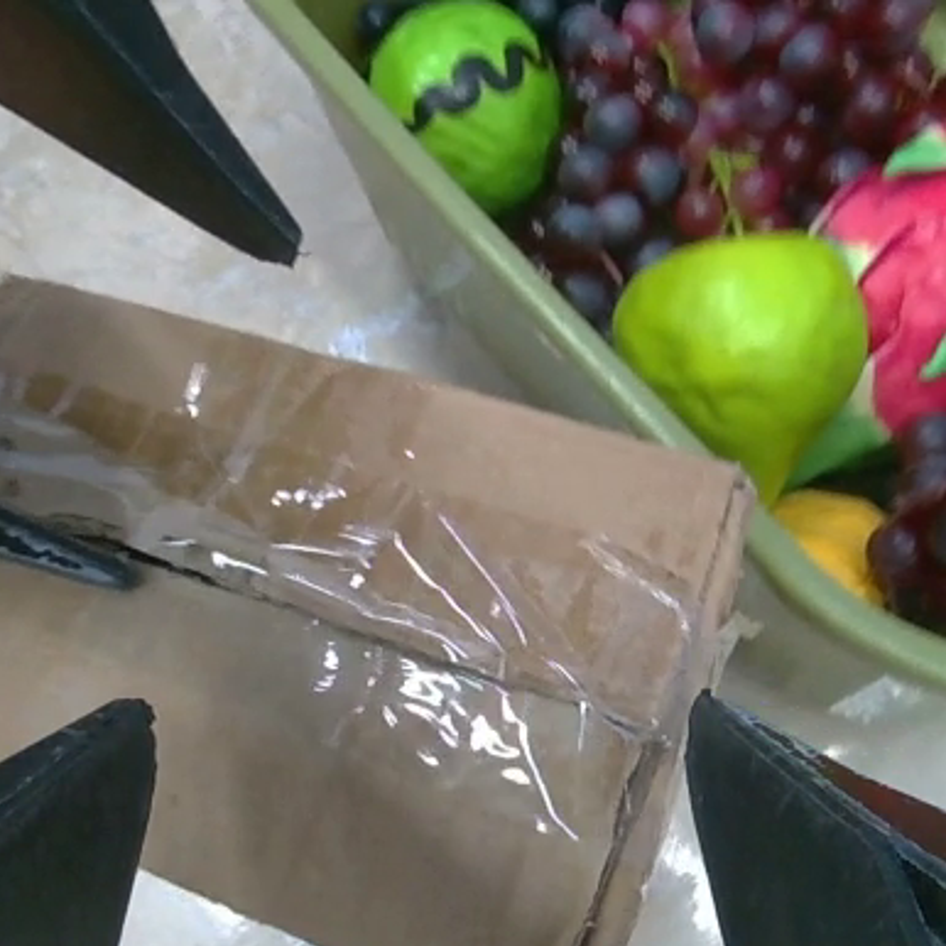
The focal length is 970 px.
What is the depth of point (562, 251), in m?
0.332
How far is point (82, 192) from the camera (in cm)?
49.5
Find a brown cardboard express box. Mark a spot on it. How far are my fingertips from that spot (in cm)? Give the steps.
Where the fingertips would meet: at (418, 719), depth ≈ 14.9 cm
Brown cardboard express box: at (420, 650), depth ≈ 16.8 cm
Ahead = object depth − fingertip depth = 16.8 − 14.9 = 1.9 cm
Right of the fingertips ≈ 0.0 cm
Down from the fingertips ≈ -1.0 cm
Distance = √(ahead² + right² + down²) = √(1.9² + 0.0² + (-1.0)²) = 2.1 cm
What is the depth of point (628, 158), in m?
0.339
